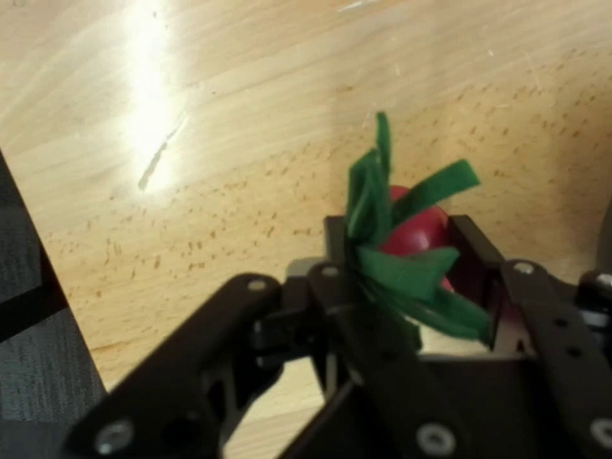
<question>Is the spot at column 21, row 384 at less than 0.5 meters from the camera?
a) Yes
b) No</question>
<answer>b) No</answer>
<question>How far from the camera would you say the radish at column 422, row 231 is?
a) 0.08 meters
b) 0.17 meters</question>
<answer>b) 0.17 meters</answer>
<question>What's the range from the camera to the spot at column 575, row 183?
a) 0.43 meters
b) 0.92 meters
c) 1.98 meters
d) 0.20 meters</question>
<answer>d) 0.20 meters</answer>
<question>In this picture, how far from the camera is the spot at column 606, row 433?
a) 0.07 meters
b) 0.03 meters</question>
<answer>a) 0.07 meters</answer>
<question>Depth comparison between the spot at column 80, row 342 and the spot at column 555, row 192: which is farther?
a) the spot at column 80, row 342
b) the spot at column 555, row 192</question>
<answer>a) the spot at column 80, row 342</answer>
